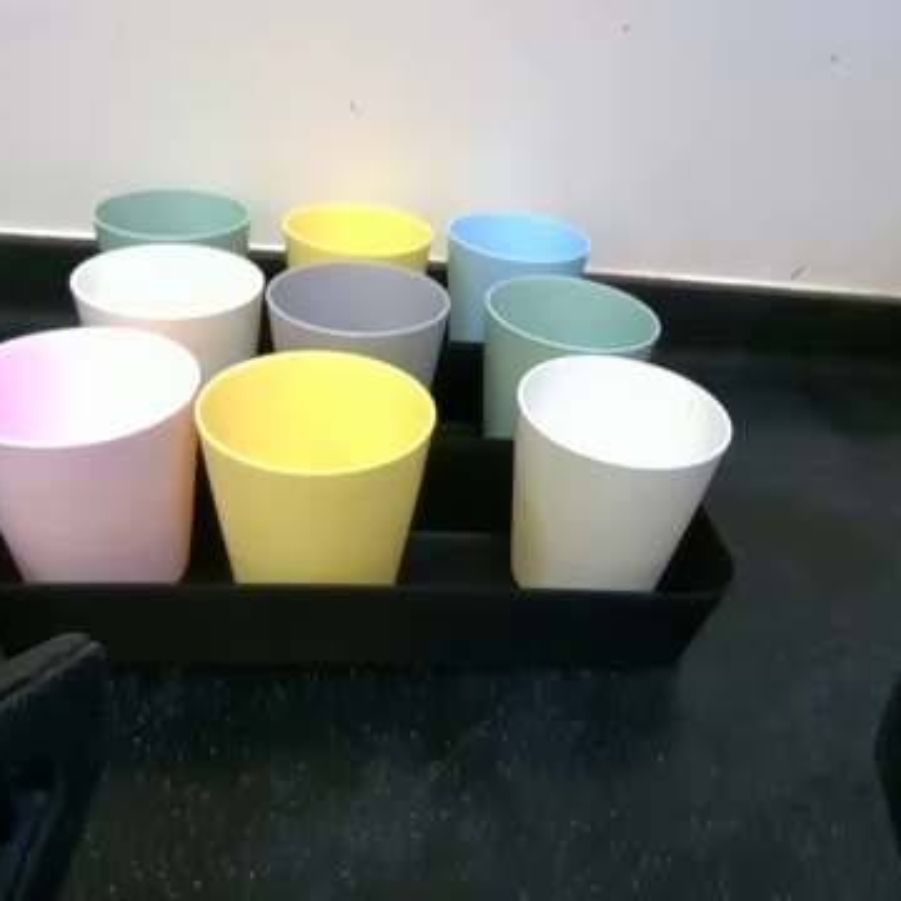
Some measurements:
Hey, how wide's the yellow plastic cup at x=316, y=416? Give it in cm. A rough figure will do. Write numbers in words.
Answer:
Seven centimetres
